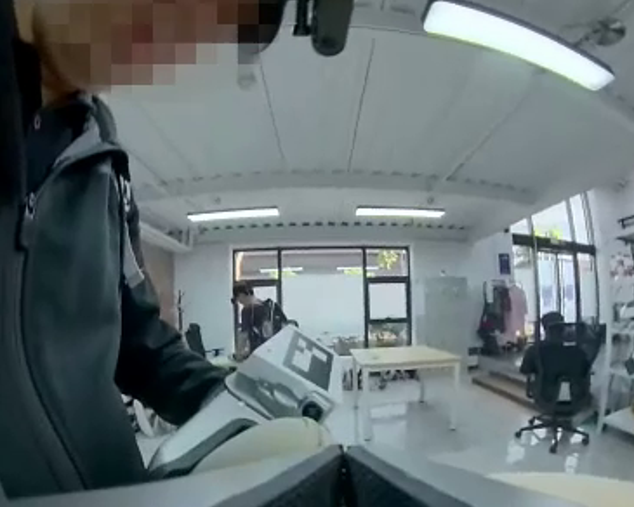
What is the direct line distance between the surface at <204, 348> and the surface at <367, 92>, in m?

4.630 m

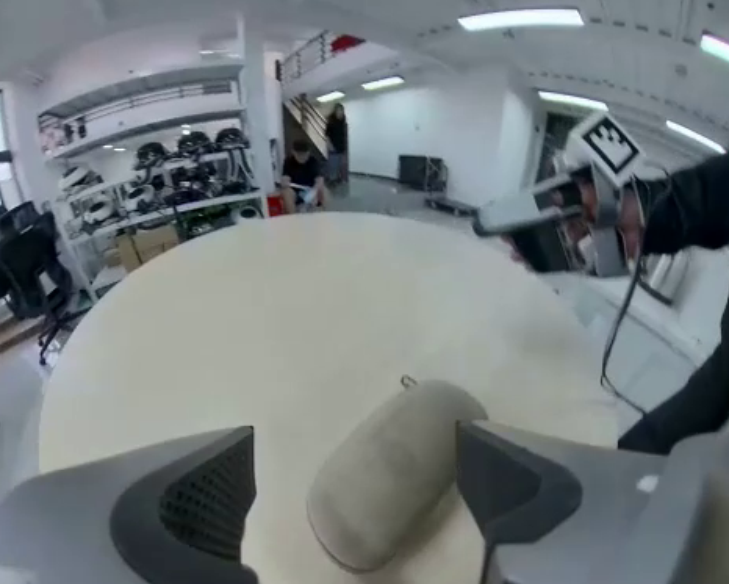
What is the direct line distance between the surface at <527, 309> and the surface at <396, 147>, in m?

5.988 m

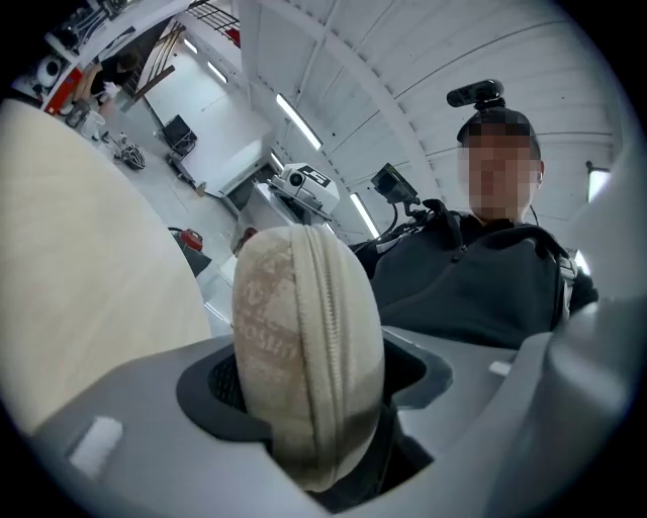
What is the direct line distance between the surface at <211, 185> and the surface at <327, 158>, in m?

3.608 m

